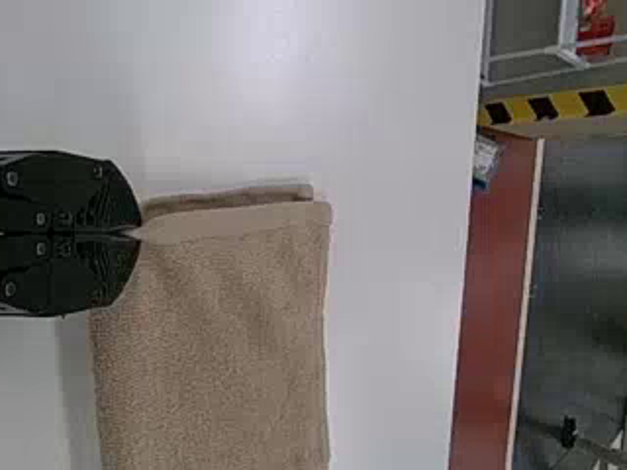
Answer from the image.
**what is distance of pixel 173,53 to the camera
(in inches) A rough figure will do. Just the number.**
9

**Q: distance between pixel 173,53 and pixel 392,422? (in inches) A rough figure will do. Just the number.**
15

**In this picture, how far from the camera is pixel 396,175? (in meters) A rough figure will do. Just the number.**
0.38

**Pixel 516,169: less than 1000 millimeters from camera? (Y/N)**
N

